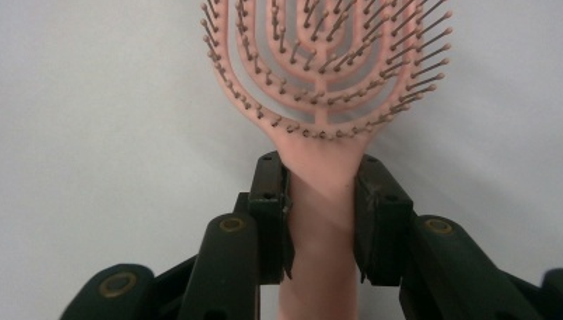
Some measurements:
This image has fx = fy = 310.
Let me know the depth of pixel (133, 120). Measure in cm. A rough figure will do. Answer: It's roughly 16 cm from the lens.
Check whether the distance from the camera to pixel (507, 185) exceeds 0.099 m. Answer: yes
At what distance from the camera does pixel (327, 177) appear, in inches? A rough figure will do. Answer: Estimated at 3 in.
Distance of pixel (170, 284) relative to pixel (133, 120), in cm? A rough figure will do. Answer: Around 12 cm.
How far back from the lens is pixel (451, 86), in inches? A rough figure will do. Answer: Roughly 6 in from the viewpoint.
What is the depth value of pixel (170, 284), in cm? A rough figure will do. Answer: Depth: 6 cm.
